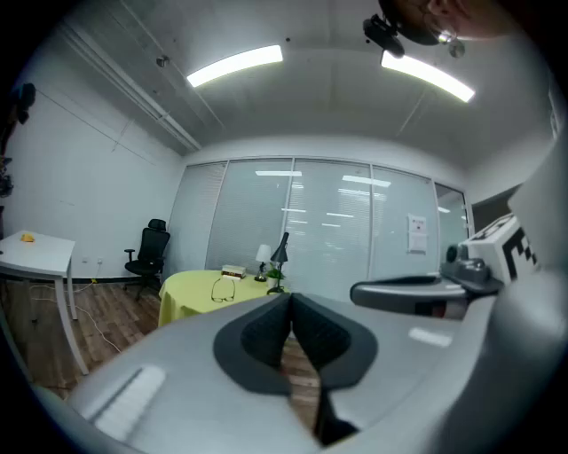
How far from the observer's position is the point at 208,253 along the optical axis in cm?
179.7

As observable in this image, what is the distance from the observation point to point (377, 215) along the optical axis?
150.4cm

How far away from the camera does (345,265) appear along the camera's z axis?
4.838 ft

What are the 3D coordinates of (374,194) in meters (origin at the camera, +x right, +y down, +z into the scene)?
(1.157, -0.415, 1.557)

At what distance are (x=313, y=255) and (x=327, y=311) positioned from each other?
1.548m

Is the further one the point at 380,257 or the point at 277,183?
the point at 277,183

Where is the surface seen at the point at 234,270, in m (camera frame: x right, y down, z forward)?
(-0.531, 0.457, 1.266)

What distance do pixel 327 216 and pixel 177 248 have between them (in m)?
2.493

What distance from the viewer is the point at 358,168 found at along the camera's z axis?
5.473 ft

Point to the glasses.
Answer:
[228, 299]

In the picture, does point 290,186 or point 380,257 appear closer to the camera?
point 380,257

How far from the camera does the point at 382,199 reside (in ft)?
5.012

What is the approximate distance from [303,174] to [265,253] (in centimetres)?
117.9

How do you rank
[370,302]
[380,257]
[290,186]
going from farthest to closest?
[290,186] → [380,257] → [370,302]

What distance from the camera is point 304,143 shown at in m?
1.871

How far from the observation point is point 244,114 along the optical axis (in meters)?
2.183

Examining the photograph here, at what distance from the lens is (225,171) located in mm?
2012

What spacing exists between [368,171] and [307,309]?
6.854 feet
